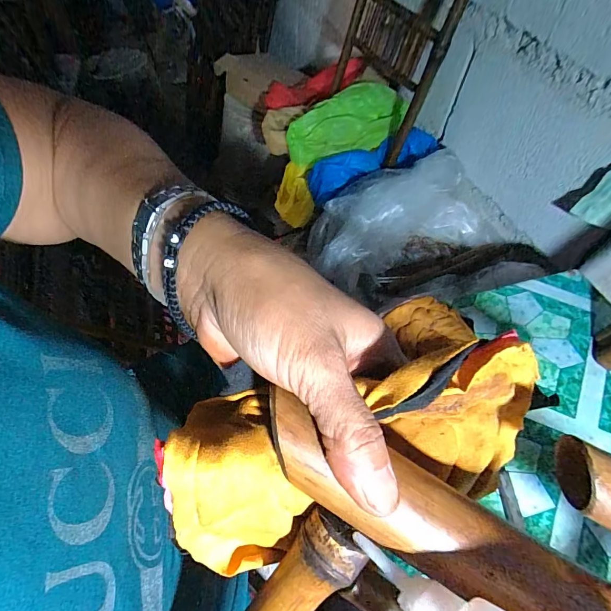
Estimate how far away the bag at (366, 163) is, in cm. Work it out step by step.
Endpoints: (309, 190), (430, 134)
Physical size ≈ 28.6 cm
Size in the image = √((430 − 309)² + (190 − 134)²) = 133 px
Focal length ≈ 360 px
Depth = focal length × physical size / size in the image = 360 × 28.6 / 133 = 77.4 cm
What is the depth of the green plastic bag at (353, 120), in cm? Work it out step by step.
Endpoints: (289, 157), (400, 97)
Physical size ≈ 27.7 cm
Size in the image = √((400 − 289)² + (157 − 97)²) = 126 px
Depth = focal length × physical size / size in the image = 360 × 27.7 / 126 = 79.1 cm
